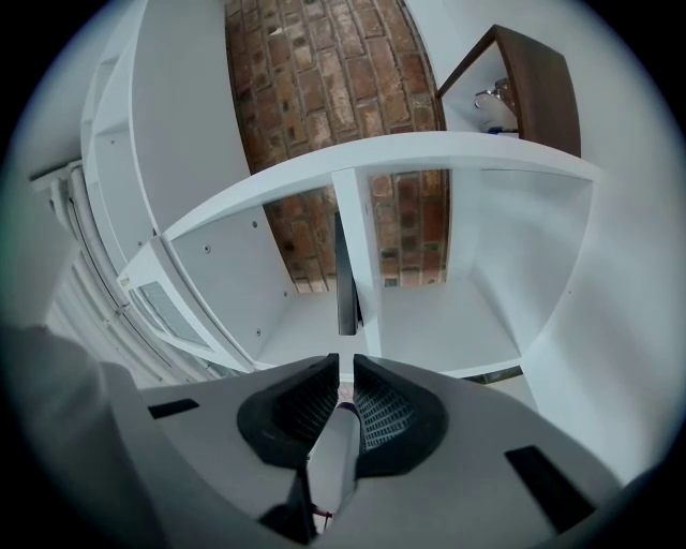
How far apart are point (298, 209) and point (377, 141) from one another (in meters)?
0.37

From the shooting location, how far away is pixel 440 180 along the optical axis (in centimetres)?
31.6

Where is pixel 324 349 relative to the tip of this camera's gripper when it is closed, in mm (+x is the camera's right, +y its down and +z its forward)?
(-32, 84, 170)

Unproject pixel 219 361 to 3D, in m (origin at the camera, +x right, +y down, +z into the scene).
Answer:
(-0.290, 0.203, 0.288)

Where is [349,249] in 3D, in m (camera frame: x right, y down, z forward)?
(0.003, -0.018, 0.117)

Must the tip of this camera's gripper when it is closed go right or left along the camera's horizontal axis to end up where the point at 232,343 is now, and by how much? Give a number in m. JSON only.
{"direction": "left", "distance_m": 0.197}

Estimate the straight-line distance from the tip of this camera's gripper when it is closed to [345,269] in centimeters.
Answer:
6.3

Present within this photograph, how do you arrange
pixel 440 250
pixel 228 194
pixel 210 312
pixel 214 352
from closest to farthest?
1. pixel 228 194
2. pixel 210 312
3. pixel 214 352
4. pixel 440 250

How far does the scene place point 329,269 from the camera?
0.49m

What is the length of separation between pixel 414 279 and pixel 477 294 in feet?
0.63

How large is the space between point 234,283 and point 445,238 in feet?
1.61

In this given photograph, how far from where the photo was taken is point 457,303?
0.29m

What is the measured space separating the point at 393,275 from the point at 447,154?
414 millimetres

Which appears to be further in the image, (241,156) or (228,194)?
(241,156)

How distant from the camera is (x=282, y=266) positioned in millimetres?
401

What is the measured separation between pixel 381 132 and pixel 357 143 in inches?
12.56

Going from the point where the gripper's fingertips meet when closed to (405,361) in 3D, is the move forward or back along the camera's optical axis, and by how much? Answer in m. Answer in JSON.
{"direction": "forward", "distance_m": 0.116}

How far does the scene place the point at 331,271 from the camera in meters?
0.49

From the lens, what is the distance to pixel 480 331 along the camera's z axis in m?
0.22

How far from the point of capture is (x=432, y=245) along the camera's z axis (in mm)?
402

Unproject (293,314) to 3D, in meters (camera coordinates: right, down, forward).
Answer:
(-0.128, 0.100, 0.377)

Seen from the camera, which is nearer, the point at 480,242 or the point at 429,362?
the point at 429,362

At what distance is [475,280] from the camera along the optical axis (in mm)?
319

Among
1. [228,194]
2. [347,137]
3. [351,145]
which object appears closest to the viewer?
[351,145]

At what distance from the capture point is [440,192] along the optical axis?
1.080 feet

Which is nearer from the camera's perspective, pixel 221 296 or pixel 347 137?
pixel 221 296

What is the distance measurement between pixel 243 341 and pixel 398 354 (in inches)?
10.63
